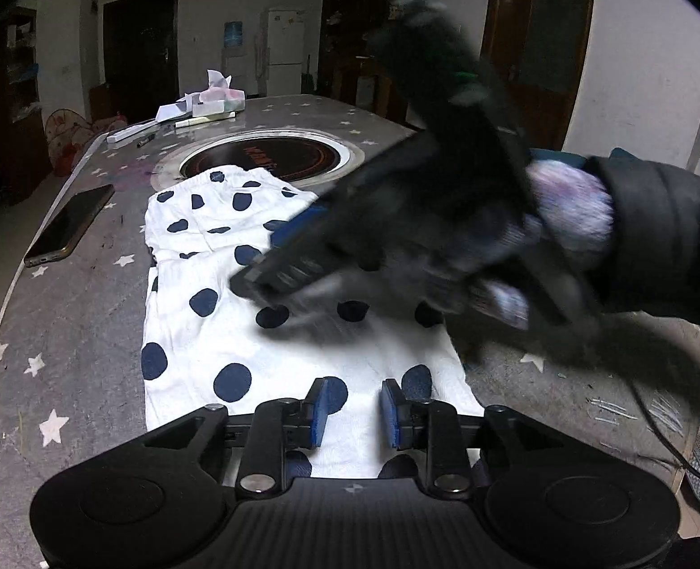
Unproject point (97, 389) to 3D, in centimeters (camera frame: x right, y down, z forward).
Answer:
(-15.6, 6.1, 15.4)

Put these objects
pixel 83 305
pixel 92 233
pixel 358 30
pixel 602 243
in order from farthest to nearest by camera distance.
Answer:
pixel 358 30 > pixel 92 233 > pixel 83 305 > pixel 602 243

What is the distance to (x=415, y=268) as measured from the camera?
0.165 m

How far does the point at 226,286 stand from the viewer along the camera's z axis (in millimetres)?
212

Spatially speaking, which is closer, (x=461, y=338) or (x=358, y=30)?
(x=461, y=338)

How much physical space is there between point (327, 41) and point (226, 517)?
5.284m

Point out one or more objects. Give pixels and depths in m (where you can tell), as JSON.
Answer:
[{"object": "tissue box", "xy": [219, 105], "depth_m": 0.633}, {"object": "phone", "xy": [69, 225]}, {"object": "round inset burner", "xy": [263, 154], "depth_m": 0.475}, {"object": "grey star-print table", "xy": [75, 313], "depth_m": 0.198}]

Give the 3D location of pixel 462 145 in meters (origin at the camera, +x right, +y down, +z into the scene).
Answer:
(0.039, -0.049, 0.104)

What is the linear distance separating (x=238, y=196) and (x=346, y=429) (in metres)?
0.250

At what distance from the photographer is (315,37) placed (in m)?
3.835

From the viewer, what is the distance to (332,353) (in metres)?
0.180

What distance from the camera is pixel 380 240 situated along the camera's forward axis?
128 millimetres

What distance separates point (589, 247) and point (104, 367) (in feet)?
0.954

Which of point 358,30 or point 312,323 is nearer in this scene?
point 312,323

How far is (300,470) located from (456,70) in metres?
0.167

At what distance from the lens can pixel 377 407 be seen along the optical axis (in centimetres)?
15.6

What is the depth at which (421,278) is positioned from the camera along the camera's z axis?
0.547 feet

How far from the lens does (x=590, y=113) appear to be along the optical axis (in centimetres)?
136.6
